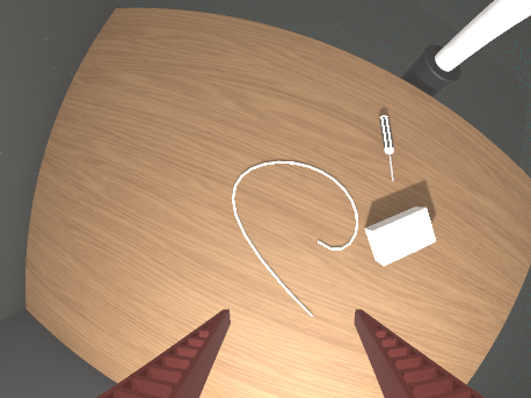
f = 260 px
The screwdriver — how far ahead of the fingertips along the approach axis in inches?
around 10.4 inches
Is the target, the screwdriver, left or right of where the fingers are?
right
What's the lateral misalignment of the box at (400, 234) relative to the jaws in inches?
6.7 inches to the right
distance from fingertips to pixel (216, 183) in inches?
around 12.6 inches
